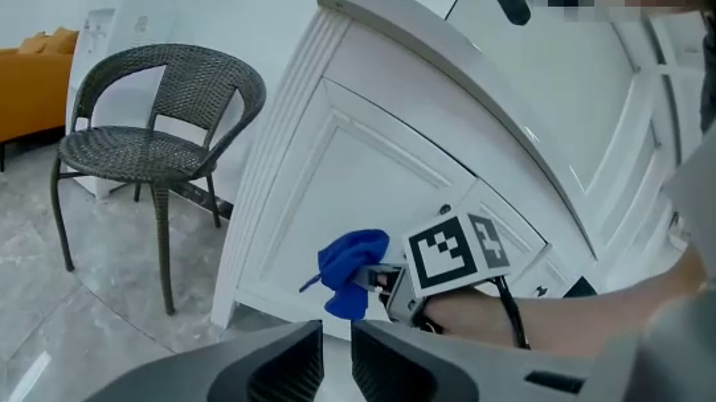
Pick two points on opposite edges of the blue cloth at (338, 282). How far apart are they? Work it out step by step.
Real span ≈ 13.2 cm
Edges: (328, 313), (356, 231)
Apparent span = √((356 − 328)² + (313 − 231)²) = 87 px
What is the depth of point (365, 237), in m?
0.286
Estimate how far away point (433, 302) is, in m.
0.171
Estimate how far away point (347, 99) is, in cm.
25.1
